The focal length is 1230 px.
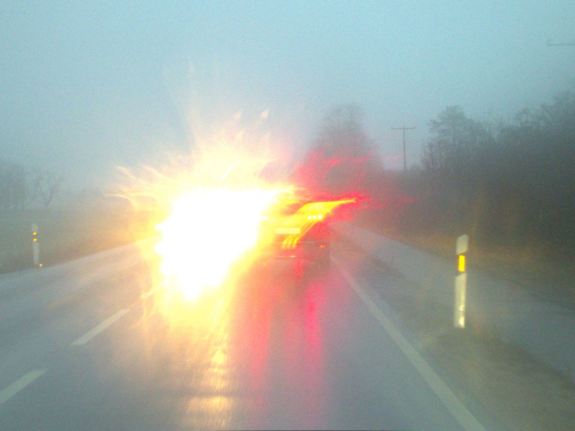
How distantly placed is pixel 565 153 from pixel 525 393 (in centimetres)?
2024

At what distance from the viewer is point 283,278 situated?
24421 mm

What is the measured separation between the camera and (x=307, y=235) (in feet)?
79.8

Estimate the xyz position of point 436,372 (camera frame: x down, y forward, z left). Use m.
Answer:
(1.38, 10.91, -1.32)

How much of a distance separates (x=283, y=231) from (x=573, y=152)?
24.3ft

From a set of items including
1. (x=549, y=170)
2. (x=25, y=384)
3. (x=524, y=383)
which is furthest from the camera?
(x=549, y=170)

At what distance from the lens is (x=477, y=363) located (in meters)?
11.8

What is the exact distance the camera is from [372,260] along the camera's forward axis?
956 inches

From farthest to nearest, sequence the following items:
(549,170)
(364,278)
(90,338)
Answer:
1. (549,170)
2. (364,278)
3. (90,338)

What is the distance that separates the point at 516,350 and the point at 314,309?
37.7ft

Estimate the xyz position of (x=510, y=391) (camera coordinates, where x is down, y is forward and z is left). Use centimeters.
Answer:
(146, 1023, -186)

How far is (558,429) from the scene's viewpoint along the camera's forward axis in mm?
8880

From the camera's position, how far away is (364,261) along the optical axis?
24294mm

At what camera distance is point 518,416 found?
9133 mm

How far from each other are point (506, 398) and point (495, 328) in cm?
495

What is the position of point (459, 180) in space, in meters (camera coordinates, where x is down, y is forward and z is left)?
(-1.28, 45.85, -6.42)

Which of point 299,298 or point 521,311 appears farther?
point 299,298

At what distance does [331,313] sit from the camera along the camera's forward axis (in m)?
24.4

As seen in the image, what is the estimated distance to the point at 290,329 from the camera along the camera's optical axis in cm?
2422

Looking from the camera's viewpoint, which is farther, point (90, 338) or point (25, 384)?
point (90, 338)

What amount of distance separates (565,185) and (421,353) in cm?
1752

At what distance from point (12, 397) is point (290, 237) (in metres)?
15.0

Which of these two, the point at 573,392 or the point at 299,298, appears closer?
the point at 573,392
